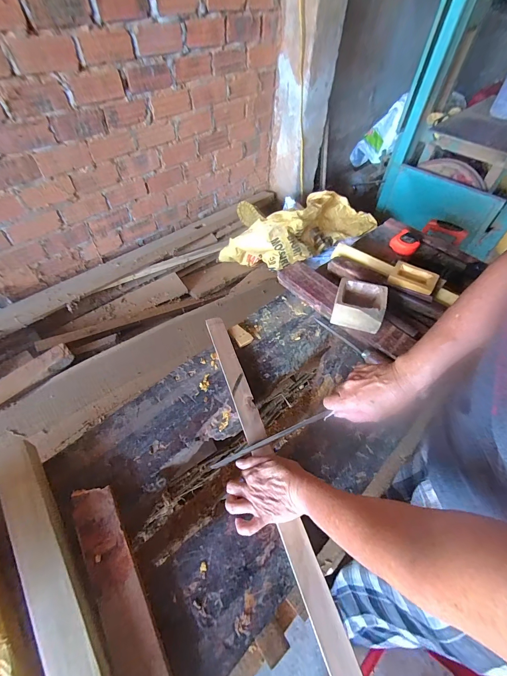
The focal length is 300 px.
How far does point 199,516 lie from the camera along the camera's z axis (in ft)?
1.98

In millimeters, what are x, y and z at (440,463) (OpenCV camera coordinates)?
(220, 147, 351)

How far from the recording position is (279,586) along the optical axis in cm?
40.4

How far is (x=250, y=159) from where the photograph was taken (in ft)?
5.30

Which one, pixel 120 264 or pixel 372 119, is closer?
pixel 120 264

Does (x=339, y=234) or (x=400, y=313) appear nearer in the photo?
(x=400, y=313)

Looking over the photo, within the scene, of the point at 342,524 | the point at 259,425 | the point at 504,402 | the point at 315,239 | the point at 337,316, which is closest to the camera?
the point at 504,402

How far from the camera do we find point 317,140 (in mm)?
1561

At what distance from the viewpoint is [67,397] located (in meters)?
0.82

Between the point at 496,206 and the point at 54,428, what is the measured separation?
2.06 m

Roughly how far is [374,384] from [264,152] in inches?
64.97

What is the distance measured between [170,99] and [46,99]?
0.43 metres

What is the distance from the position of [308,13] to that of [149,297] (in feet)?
4.03

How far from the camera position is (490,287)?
0.35 m

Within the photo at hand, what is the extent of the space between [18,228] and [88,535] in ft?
3.70

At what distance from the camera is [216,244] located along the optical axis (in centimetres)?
147.2

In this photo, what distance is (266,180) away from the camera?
1.75 meters

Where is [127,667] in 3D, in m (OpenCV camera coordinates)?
(-0.146, 0.383, 0.347)

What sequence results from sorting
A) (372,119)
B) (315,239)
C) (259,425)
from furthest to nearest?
(372,119) > (315,239) > (259,425)

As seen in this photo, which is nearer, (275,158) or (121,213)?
(121,213)

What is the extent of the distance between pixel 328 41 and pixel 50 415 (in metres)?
1.76

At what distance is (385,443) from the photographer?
52.5cm

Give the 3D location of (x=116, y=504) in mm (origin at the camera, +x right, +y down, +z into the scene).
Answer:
(-210, 255, 457)
